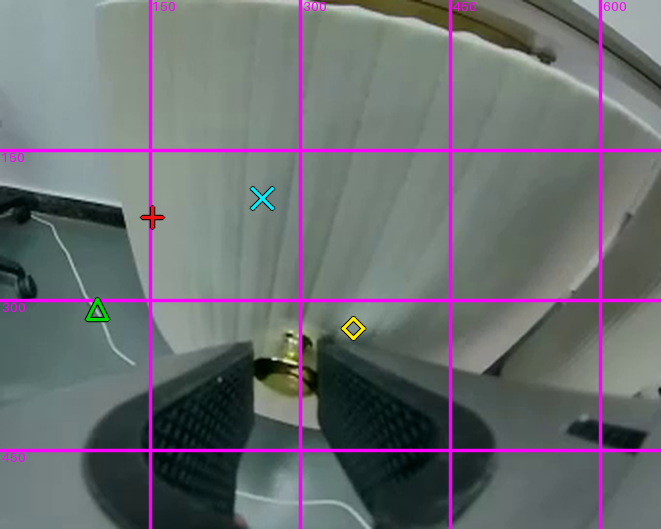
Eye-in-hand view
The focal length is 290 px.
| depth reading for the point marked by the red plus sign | 9cm |
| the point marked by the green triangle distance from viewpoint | 61cm |
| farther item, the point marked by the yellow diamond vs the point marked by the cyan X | the point marked by the yellow diamond |
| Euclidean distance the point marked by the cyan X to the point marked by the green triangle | 79cm |
